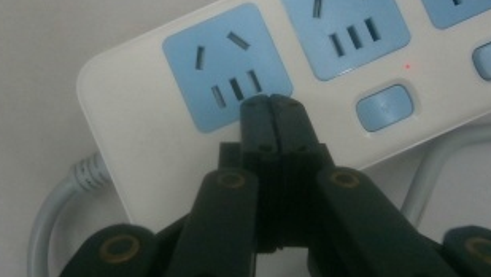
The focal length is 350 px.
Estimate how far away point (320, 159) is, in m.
0.08
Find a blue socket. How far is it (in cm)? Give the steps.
Position in the image: (223, 66)
Edges: (180, 88), (273, 47)
Apparent span = √((273 - 180)² + (88 - 47)²) = 102 px
Real span ≈ 3.3 cm
Depth = focal length · real span / apparent span = 350 · 3.3 / 102 = 11.3 cm
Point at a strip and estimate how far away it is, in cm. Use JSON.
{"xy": [140, 80], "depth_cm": 11.4}
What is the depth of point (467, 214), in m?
0.14
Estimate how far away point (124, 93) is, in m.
0.11
